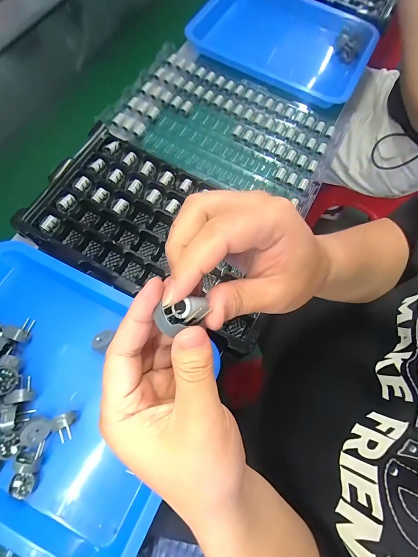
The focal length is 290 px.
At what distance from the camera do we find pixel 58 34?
1.22m

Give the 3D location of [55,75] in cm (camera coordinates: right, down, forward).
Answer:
(-74.2, -98.2, 140.4)

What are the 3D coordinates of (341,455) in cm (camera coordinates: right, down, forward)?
(11.1, 14.8, 24.4)

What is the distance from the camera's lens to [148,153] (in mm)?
446

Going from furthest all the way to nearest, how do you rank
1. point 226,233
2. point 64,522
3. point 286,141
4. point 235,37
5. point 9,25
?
point 9,25, point 235,37, point 286,141, point 64,522, point 226,233

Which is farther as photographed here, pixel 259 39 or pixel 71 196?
pixel 259 39

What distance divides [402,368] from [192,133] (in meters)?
0.45

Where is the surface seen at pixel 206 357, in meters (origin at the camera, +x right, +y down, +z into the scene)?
(-0.002, 0.044, 0.162)

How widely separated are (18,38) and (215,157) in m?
1.46

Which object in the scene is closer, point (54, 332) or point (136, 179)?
point (54, 332)

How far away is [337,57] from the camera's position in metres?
0.64

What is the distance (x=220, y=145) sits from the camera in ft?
1.59

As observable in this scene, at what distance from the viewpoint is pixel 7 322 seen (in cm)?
36.7

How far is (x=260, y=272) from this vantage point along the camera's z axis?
190mm

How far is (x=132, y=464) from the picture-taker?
0.16m

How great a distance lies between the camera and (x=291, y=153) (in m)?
0.48

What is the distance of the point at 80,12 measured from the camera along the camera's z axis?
3.944 feet

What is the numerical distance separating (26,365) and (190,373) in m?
0.30

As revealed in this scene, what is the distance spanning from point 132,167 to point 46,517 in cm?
44.4

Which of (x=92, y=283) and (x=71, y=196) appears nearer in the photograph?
(x=92, y=283)

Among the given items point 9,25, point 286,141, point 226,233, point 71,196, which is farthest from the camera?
point 9,25

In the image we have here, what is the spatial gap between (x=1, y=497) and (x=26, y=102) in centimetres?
187.5

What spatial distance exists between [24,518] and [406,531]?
0.34m
